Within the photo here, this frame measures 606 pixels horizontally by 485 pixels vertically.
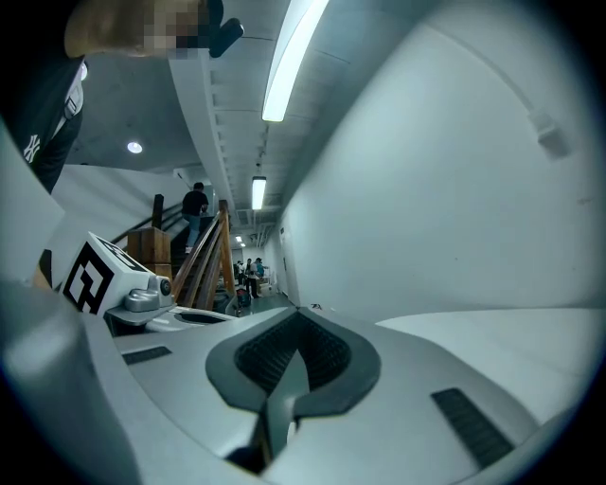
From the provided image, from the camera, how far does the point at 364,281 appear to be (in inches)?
40.97

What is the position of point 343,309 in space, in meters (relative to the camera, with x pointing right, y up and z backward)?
(0.397, -0.700, -1.336)

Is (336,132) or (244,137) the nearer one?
(336,132)

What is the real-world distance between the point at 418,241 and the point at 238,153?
83.84 inches

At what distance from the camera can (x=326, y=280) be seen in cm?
161.3

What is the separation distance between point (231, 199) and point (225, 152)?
3.516 feet

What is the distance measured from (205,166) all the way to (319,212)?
1520mm

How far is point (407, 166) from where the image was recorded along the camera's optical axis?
0.608 metres

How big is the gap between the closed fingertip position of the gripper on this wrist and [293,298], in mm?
3211

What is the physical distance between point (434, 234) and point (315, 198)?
4.208ft

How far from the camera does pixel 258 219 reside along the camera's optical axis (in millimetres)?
3841

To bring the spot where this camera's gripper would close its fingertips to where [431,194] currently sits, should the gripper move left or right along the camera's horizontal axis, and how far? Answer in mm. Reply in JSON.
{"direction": "right", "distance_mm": 605}

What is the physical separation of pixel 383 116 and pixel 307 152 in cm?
117.3

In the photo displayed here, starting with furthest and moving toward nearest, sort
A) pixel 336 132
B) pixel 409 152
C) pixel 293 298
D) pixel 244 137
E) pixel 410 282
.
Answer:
pixel 293 298
pixel 244 137
pixel 336 132
pixel 410 282
pixel 409 152

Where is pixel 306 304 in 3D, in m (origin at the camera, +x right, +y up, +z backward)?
(0.041, -1.106, -2.326)

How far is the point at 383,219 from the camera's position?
0.829 m

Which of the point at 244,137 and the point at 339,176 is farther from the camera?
the point at 244,137

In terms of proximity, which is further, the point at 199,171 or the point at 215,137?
the point at 199,171

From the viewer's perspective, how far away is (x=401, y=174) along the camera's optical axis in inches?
25.70

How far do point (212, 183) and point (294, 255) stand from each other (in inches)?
71.65

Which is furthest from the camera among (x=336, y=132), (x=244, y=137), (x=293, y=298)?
(x=293, y=298)

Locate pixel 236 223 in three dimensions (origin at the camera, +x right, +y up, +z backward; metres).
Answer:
(-1.870, 0.469, -3.724)

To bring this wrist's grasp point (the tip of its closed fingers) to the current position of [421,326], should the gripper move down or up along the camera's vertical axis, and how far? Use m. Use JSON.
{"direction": "down", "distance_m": 0.285}

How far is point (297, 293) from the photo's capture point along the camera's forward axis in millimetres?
2695

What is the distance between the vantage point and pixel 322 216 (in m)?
1.542

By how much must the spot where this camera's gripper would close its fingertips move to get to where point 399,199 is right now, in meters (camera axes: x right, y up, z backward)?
(0.540, 0.281, -0.594)

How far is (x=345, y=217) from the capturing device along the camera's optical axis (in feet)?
3.877
